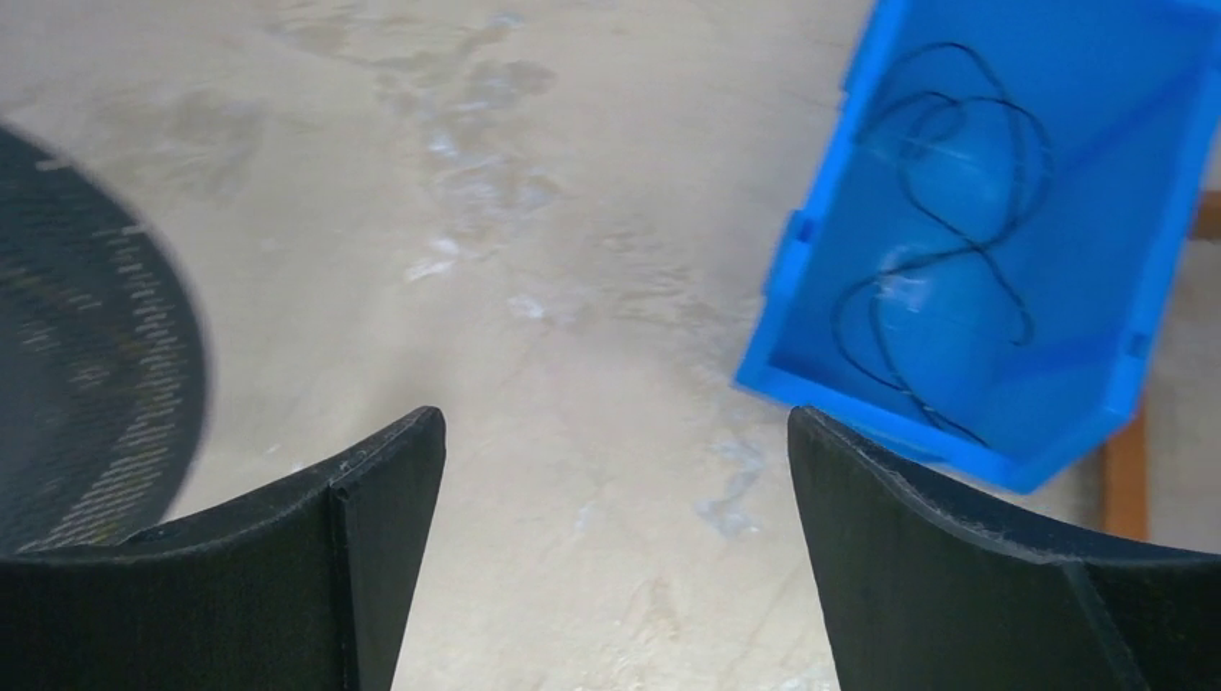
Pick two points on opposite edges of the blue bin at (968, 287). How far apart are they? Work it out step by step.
Physical size: about 14.9 cm
Opposite edges: (827, 155), (1173, 264)
Size in the image = sqrt((1173 - 827)^2 + (264 - 155)^2) = 363 px
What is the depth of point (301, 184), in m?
0.43
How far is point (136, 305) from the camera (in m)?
0.23
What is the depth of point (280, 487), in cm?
9.3
